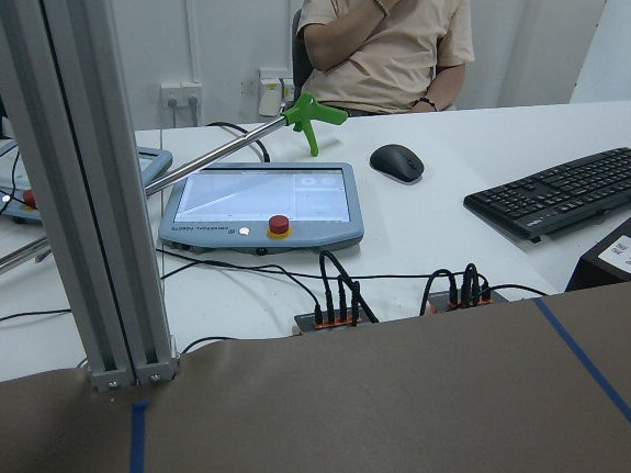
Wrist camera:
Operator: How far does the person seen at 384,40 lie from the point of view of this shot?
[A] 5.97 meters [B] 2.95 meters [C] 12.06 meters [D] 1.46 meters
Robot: [D]
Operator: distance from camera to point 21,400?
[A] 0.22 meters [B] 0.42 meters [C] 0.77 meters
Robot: [B]
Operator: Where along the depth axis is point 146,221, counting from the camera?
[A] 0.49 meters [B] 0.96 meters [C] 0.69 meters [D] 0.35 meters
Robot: [D]
